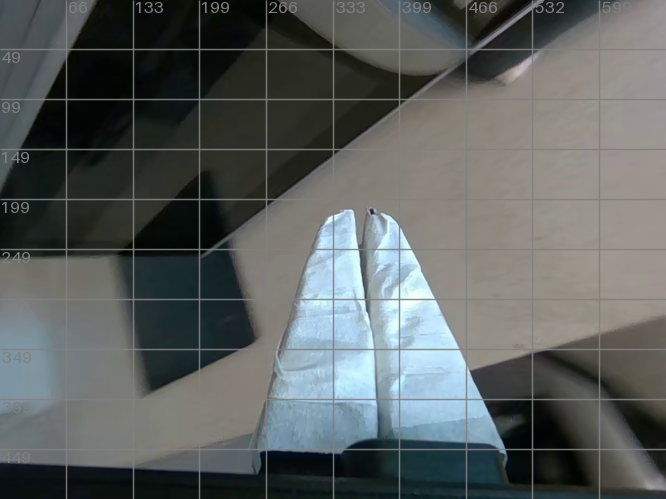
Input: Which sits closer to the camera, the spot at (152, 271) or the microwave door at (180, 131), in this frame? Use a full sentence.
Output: Of the spot at (152, 271) and the microwave door at (180, 131), the camera is closer to the microwave door at (180, 131).
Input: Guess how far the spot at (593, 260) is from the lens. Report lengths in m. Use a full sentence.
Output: From where the picture was taken, the spot at (593, 260) is about 0.320 m away.
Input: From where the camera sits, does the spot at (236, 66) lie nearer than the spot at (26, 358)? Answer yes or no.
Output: Yes.
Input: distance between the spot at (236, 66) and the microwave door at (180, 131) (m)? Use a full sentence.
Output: The microwave door at (180, 131) lies at a distance from the spot at (236, 66) of about 0.068 m.
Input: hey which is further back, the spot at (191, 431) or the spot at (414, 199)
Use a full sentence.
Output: Of the spot at (191, 431) and the spot at (414, 199), the one sitting further away is the spot at (191, 431).
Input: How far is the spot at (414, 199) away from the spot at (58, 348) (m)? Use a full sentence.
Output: As the crow flies, the spot at (414, 199) to the spot at (58, 348) is 0.957 m.
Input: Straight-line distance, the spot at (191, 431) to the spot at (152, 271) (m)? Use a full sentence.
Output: Measured in 3D, the distance from the spot at (191, 431) to the spot at (152, 271) is 0.247 m.
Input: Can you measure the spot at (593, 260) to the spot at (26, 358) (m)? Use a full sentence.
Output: Measured point to point, the spot at (593, 260) and the spot at (26, 358) are 1.206 m apart.
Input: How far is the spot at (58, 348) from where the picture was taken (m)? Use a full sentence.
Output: The spot at (58, 348) has a depth from the camera of 0.989 m.
